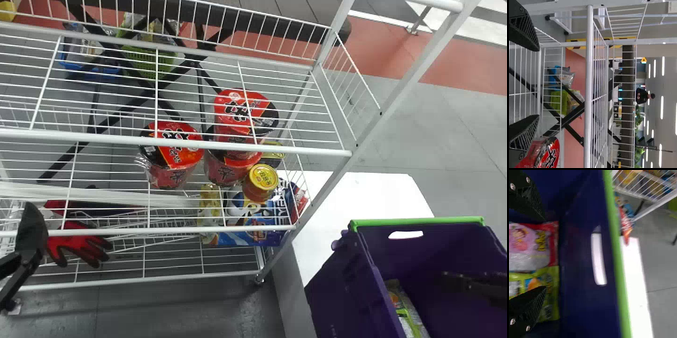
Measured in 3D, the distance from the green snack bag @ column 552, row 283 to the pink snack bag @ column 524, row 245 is 13.3 centimetres.
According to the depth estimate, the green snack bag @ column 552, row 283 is 41.2 centimetres from the camera.
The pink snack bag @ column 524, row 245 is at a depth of 38.6 centimetres.
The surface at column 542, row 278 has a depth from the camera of 39.0 centimetres.
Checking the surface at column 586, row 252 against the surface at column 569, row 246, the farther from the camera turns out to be the surface at column 569, row 246.
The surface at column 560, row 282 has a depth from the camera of 42.9 centimetres.
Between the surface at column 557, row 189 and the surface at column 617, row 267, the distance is 23.4 centimetres.
